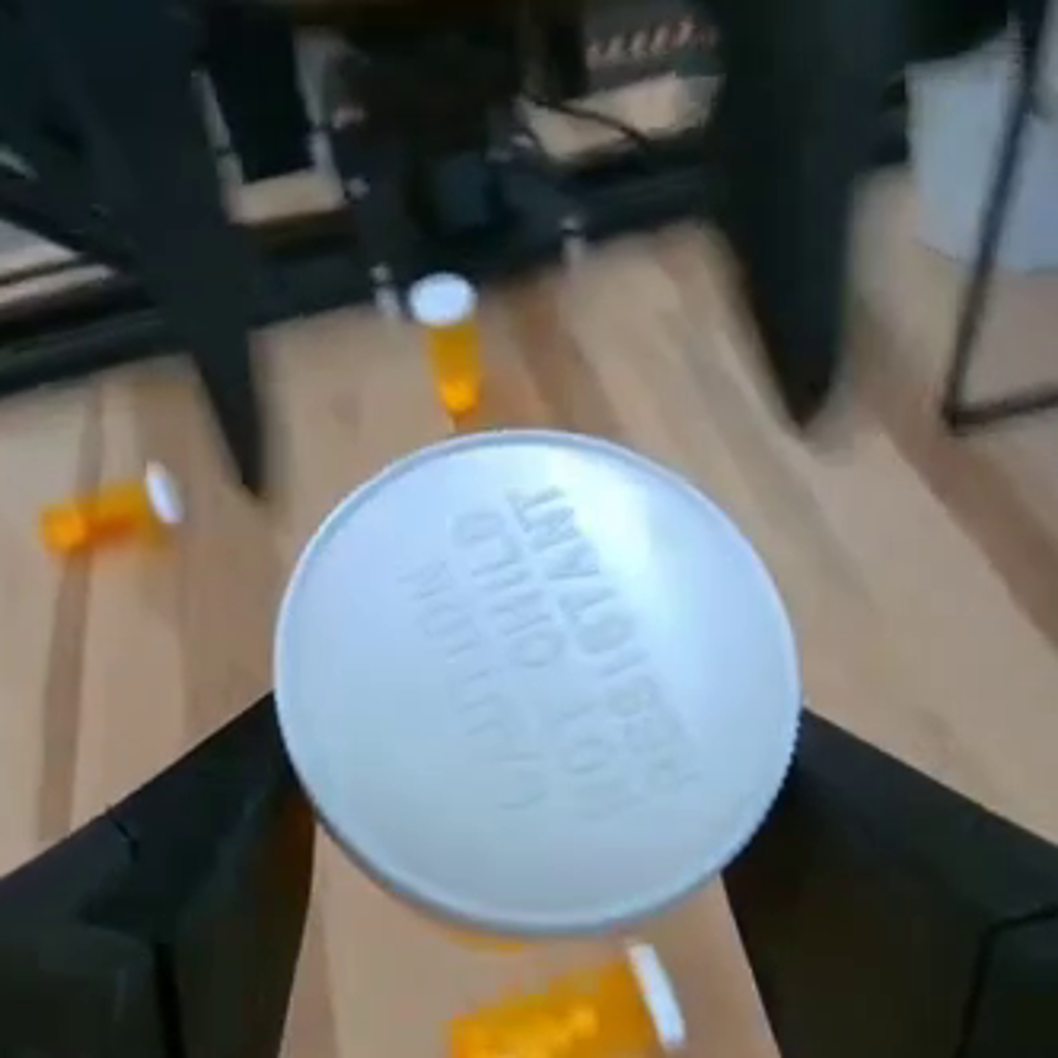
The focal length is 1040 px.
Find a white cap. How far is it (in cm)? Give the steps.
Location: (540, 677)
Opposite edges: (275, 683), (798, 683)
Apparent span = 798 - 275 = 523 px
True span: about 4.5 cm
Depth = focal length * true span / apparent span = 1040 * 4.5 / 523 = 8.9 cm
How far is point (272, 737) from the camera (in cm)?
9.0
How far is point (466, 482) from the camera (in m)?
0.099
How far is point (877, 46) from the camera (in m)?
0.122
